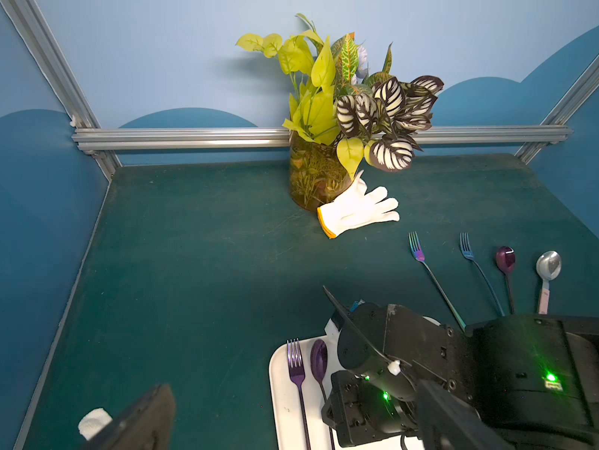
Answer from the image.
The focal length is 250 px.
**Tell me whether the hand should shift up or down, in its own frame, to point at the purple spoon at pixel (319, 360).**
down

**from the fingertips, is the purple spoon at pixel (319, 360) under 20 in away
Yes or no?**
yes

